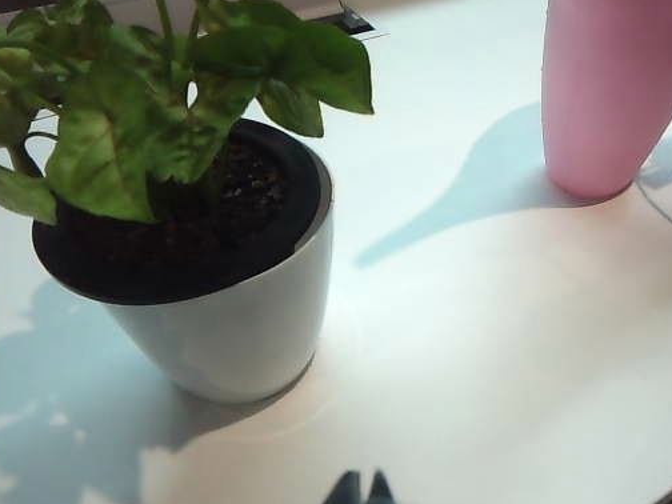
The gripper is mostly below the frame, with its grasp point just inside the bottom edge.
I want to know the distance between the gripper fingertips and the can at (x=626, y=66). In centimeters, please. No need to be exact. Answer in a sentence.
The Euclidean distance from the gripper fingertips to the can at (x=626, y=66) is 36 centimeters.
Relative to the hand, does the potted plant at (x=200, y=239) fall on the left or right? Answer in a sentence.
With respect to the fingers, the potted plant at (x=200, y=239) is located on the left.
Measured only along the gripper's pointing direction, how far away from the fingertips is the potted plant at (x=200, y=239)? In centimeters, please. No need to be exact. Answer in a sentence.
The forward distance from the fingertips along the approach axis to the potted plant at (x=200, y=239) is 18 centimeters.
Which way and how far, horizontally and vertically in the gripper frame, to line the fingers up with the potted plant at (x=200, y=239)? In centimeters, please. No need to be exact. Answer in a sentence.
To line the gripper up with the potted plant at (x=200, y=239) in its own frame, it should move 10 centimeters left and 5 centimeters down.
